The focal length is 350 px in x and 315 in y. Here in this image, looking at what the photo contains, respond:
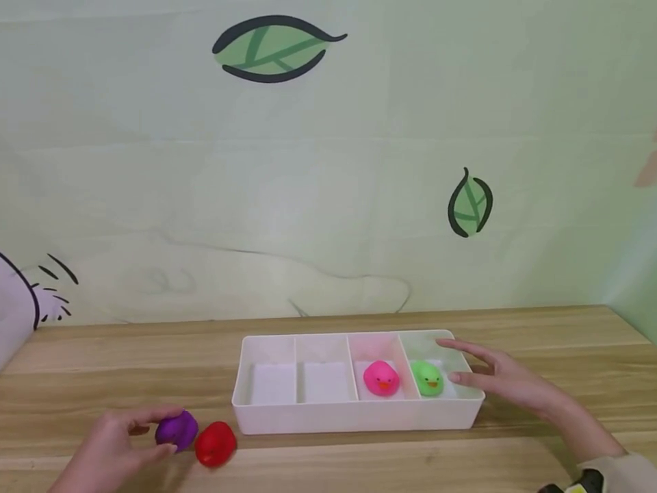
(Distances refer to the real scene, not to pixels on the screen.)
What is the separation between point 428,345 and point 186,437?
338mm

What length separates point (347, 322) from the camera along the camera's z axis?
0.623 m

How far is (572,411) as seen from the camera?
37.7 cm

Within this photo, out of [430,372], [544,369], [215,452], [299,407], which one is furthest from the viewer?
[544,369]

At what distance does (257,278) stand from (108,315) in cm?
28.4

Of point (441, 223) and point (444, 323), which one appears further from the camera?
point (444, 323)

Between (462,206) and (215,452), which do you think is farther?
(462,206)

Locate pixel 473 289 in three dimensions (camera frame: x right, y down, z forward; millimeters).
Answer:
(239, 80, 613)

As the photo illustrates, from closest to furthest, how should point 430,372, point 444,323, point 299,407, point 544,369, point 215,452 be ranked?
point 215,452 < point 299,407 < point 430,372 < point 544,369 < point 444,323

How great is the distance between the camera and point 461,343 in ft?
1.551

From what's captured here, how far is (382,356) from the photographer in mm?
515

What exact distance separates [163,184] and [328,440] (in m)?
0.413

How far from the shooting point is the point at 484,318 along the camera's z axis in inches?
24.57

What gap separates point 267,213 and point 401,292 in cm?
27.6

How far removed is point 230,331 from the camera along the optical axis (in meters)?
0.603

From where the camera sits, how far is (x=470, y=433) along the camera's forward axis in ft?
1.465

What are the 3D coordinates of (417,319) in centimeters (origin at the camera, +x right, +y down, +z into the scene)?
(15.1, 14.0, 62.5)

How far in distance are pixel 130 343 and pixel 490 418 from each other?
0.542 m

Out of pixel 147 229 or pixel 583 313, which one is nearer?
pixel 147 229

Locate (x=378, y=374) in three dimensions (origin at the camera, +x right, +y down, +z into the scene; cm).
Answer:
(6.5, 18.7, 47.1)

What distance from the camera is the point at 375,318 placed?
634 millimetres

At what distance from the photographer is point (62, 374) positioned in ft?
1.640

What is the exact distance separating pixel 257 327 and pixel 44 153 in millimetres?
415
